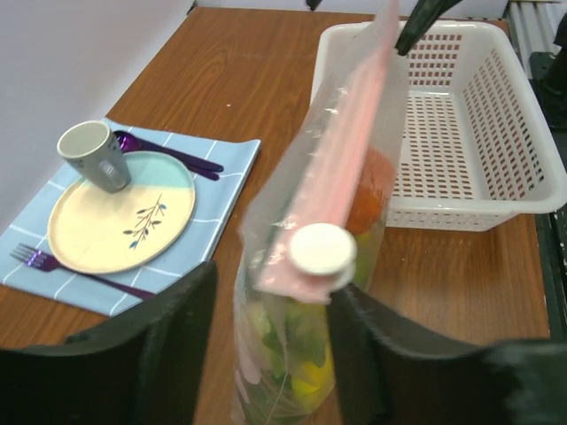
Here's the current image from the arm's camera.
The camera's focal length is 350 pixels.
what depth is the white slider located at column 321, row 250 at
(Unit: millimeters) About 121 mm.
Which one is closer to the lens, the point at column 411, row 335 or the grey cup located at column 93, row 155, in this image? Looks like the point at column 411, row 335.
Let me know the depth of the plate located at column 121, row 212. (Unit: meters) Depth: 0.487 m.
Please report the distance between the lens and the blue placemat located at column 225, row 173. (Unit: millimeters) Close to 517 mm.
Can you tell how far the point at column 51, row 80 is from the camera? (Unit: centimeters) The point at column 51, row 80 sits about 53.1 cm away.
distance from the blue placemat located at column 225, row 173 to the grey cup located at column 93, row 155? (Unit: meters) About 0.174 m.
